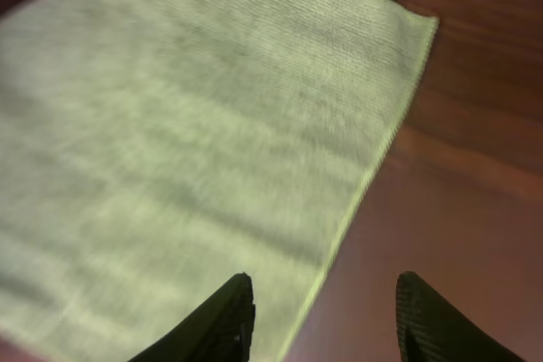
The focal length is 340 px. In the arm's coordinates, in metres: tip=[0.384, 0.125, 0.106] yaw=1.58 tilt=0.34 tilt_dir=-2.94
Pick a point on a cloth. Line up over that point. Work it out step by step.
Cloth: pixel (201, 104)
Spot straight below the gripper: (334, 213)
Offset right in the picture ≈ -0.081 m
Offset up in the picture ≈ 0.067 m
Picture right, in the arm's axes = (cos(yaw), sin(yaw)) = (cos(1.58), sin(1.58)) = (-0.009, 1.000)
Picture up, in the arm's axes = (-sin(yaw), cos(yaw)) = (-1.000, -0.009)
Move = offset right · picture right + offset up · picture up = -0.081 · (-0.009, 1.000) + 0.067 · (-1.000, -0.009) = (-0.066, -0.082) m
New position = tip + move = (0.384, 0.125) + (-0.066, -0.082) = (0.318, 0.043) m
Distance to move = √((-0.066)² + (-0.082)²) = 0.105 m
Lined up before moving (within 0.02 m)? 0.105 ≥ 0.02, so no
